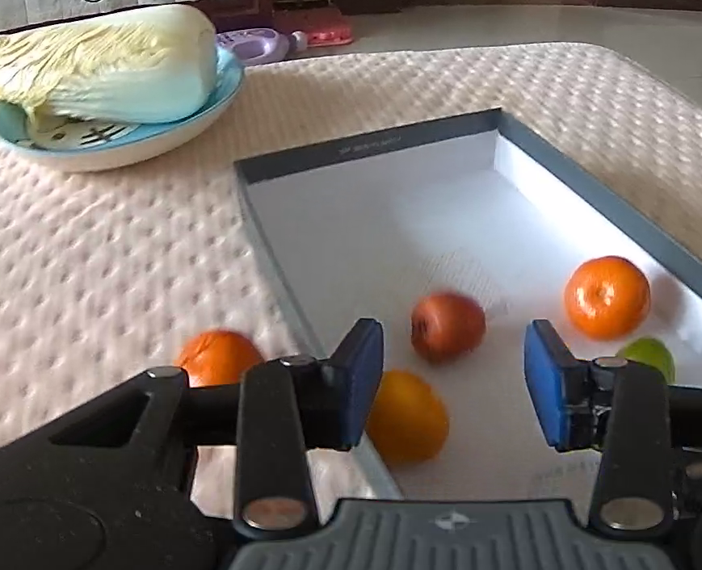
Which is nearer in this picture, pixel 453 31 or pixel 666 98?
pixel 666 98

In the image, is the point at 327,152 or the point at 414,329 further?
the point at 327,152

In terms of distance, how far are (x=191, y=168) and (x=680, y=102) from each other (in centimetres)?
42.9

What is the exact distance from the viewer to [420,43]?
6.331 ft

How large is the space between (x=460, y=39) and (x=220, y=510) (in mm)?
2060

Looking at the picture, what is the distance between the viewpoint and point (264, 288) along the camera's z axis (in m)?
0.307

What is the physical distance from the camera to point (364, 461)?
199 mm

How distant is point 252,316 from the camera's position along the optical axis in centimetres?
29.2

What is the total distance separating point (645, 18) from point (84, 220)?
2.746m

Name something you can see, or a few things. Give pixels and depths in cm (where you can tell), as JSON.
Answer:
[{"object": "tangerine", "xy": [607, 295], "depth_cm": 24.9}, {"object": "grey-rimmed white tray", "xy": [642, 225], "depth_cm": 27.5}, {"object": "green fruit", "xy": [649, 358]}, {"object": "yellow-orange fruit", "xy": [405, 416], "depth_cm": 21.3}, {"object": "plate", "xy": [132, 147], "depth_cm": 36.5}]

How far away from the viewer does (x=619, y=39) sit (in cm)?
209.5

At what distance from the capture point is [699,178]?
38.2 centimetres

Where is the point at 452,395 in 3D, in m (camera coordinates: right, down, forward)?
(0.042, 0.047, 0.251)

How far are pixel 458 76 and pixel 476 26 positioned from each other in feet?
5.916

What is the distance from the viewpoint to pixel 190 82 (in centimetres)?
39.7

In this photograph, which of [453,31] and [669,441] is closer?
[669,441]

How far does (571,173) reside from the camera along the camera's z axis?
317 millimetres

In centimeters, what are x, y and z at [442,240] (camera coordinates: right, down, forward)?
(5.0, -2.4, 32.8)
